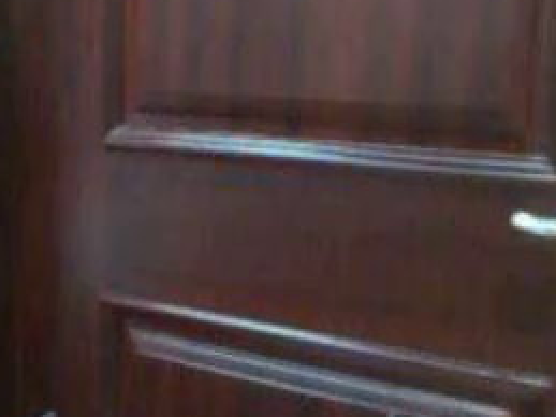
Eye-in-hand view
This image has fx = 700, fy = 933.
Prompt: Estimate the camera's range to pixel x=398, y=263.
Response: 64.5 centimetres.

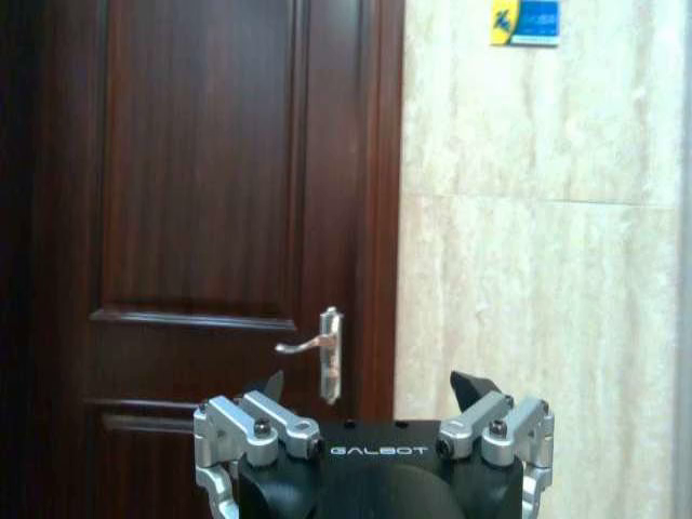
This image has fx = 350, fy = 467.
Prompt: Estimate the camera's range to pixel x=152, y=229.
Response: 74.0 centimetres.

